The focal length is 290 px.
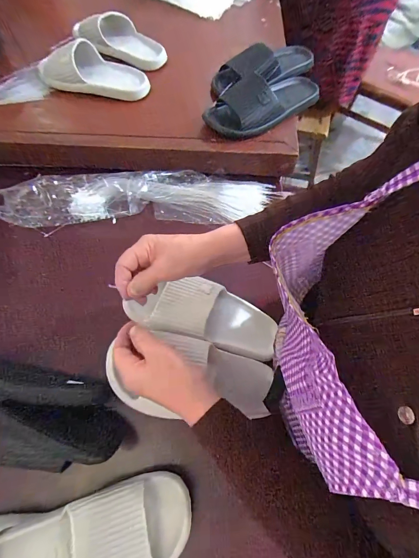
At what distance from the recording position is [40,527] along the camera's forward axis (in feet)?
1.18

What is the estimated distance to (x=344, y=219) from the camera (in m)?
0.23

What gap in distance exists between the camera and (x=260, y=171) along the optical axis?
2.134 ft

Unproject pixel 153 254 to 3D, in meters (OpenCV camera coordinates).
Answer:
(-0.064, -0.028, 0.332)

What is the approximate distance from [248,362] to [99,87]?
2.151ft

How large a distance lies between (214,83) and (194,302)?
520mm

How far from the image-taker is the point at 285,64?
26.90 inches

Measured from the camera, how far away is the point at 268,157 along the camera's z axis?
61.7 cm

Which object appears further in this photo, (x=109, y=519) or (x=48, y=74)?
(x=48, y=74)

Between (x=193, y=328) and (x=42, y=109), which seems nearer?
(x=193, y=328)

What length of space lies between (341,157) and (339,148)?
0.189 ft

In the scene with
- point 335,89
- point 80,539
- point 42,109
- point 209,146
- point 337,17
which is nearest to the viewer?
point 80,539

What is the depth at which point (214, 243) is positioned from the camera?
34.9 centimetres

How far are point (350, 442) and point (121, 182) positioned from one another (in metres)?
0.58

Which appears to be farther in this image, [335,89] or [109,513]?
[335,89]

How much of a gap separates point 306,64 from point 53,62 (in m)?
0.59

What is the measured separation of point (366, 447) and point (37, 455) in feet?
1.26

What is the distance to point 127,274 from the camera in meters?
0.34

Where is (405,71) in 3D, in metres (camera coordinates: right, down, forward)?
(0.969, -1.028, 1.445)

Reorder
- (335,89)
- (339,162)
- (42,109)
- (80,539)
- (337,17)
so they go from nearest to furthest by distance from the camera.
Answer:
(80,539), (42,109), (337,17), (335,89), (339,162)

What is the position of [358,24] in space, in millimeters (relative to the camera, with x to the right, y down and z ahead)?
(474, -813, 930)

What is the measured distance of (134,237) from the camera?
0.60 meters

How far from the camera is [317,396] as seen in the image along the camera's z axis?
20.4cm
